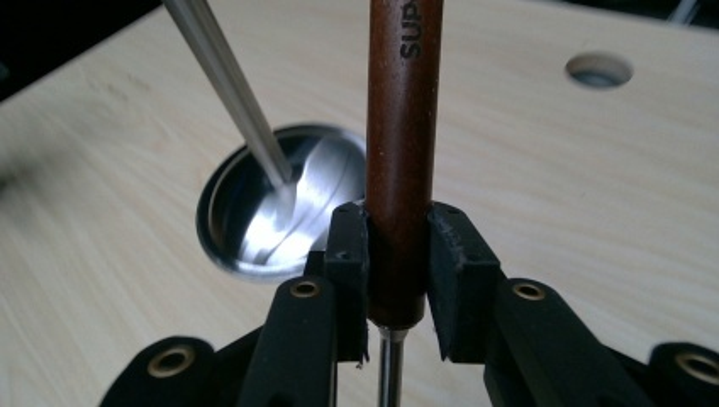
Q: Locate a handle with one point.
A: (x=402, y=160)
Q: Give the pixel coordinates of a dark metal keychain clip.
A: not in the image
